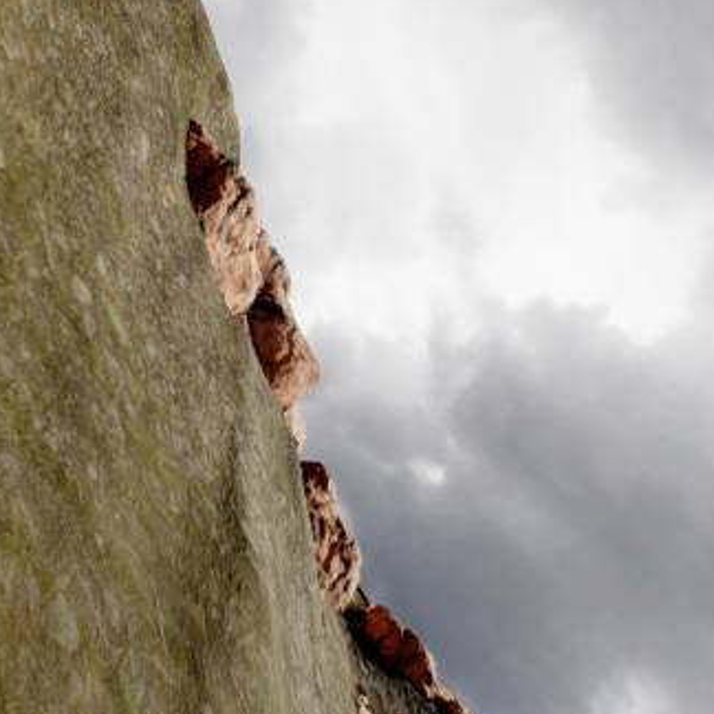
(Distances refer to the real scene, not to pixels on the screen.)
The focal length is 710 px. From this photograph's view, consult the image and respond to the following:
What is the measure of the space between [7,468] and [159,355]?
1619 centimetres

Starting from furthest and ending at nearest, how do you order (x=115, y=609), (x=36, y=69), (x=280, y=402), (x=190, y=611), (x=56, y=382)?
(x=280, y=402), (x=36, y=69), (x=190, y=611), (x=56, y=382), (x=115, y=609)

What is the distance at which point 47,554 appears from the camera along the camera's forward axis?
51.6 ft

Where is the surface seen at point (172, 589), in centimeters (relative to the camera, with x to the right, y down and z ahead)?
(-585, 711, 2188)

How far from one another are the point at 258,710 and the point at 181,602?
4446mm

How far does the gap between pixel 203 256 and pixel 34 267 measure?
28.6 m

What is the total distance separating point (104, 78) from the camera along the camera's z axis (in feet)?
115

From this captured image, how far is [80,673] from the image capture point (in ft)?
49.1

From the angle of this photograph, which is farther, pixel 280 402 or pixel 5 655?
pixel 280 402

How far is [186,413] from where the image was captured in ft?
104

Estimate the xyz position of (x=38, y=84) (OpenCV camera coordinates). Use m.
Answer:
(-13.22, -11.27, 26.45)

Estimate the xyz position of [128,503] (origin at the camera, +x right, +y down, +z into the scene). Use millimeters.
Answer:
(-7175, 4486, 21395)

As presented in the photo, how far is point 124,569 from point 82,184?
16.7 meters

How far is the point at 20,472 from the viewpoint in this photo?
634 inches

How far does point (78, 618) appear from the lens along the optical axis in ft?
52.0

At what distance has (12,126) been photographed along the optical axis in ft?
75.6

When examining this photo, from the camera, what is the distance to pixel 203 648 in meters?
21.7

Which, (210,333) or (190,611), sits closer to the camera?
(190,611)

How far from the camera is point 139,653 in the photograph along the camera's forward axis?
17.9 meters

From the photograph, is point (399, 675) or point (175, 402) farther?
point (399, 675)

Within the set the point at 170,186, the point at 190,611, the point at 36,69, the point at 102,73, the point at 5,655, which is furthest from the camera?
the point at 170,186

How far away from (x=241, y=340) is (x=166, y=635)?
110 ft

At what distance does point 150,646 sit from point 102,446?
19.7ft
